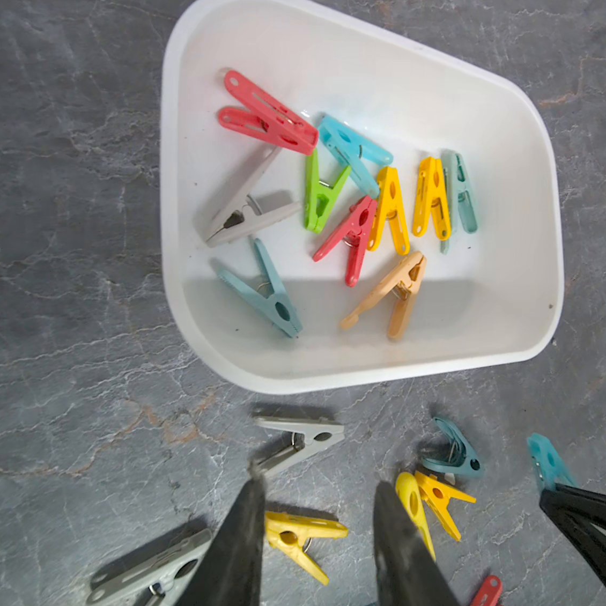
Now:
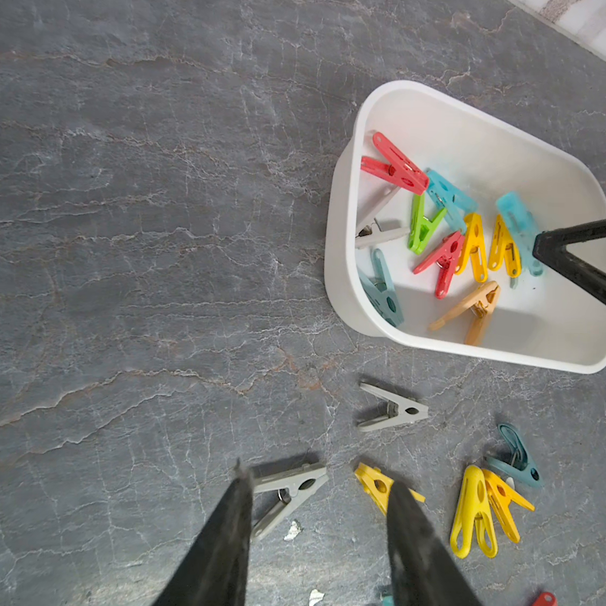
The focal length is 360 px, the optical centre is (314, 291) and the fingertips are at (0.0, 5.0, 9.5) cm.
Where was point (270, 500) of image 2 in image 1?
[142, 594]
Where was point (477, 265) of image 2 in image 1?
[397, 233]
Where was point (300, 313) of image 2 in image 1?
[156, 346]
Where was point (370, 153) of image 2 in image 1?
[230, 101]
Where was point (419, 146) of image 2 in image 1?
[306, 82]
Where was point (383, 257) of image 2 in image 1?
[265, 249]
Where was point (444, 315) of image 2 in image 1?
[357, 307]
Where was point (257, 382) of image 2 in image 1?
[101, 454]
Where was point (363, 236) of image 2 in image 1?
[232, 227]
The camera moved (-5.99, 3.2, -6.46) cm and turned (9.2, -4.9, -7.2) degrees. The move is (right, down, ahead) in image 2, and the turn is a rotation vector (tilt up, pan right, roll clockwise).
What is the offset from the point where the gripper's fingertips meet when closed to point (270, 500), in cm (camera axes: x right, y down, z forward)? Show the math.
In image 1: (142, 594)
Lens distortion: small
Corrected for the turn = (142, 594) rotated by (-9.2, 4.9, 7.2) degrees = (111, 664)
Shift in y = 664 - 500 = 164 px
Pixels from centre = 664 - 291 = 373 px
Depth = (focal length × move down - pixels from centre × move ahead) / shift = (360 × 3.2 - 373 × (-6.46)) / 164 = (1152 - (-2409.58)) / 164 = 3561.58 / 164 = 21.7 cm
Right of the camera ≈ -2.7 cm
Down from the camera ≈ 11.8 cm
From the fingertips = (right, down, depth) - fingertips = (-2.7, 11.8, 21.7) - (0.0, 5.0, 9.5) = (-2.7, 6.8, 12.2) cm
Between the fingers? no
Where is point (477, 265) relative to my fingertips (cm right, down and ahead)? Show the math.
In image 1: (397, 233)
Lens distortion: small
Corrected for the turn = (397, 233) rotated by (-9.2, 4.9, 7.2) degrees = (432, 303)
Shift in x = 432 - 477 = -45 px
Pixels from centre = 432 - 314 = 118 px
Depth = (focal length × move right - pixels from centre × move ahead) / shift = (360 × (-5.99) - 118 × (-6.46)) / (-45) = (-2156.4 - (-762.28)) / (-45) = -1394.12 / (-45) = 31.0 cm
Right of the camera = (x - centre x) × depth / focal length = (477 - 314) × 31.0 / 360 = 14.0 cm
Down from the camera = (y - centre y) × depth / focal length = (265 - 291) × 31.0 / 360 = -2.2 cm
From the fingertips = (right, down, depth) - fingertips = (14.0, -2.2, 31.0) - (0.0, 5.0, 9.5) = (14.0, -7.2, 21.5) cm
Between the fingers? no
